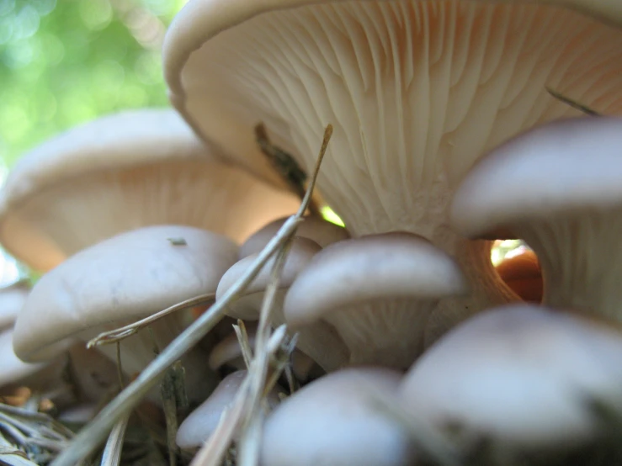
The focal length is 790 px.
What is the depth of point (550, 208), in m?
0.097
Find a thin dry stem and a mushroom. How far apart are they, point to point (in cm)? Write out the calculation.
Thin dry stem: pixel (147, 321), depth ≈ 12.6 cm
Mushroom: pixel (126, 296), depth ≈ 12.4 cm
Difference in the image plane ≈ 0.5 cm
Depth difference = 12.6 − 12.4 = 0.2 cm
Total distance = √(difference in the image plane² + depth difference²) = √(0.5² + 0.2²) = 0.5 cm
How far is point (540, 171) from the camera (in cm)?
9.9
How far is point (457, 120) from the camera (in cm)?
12.3
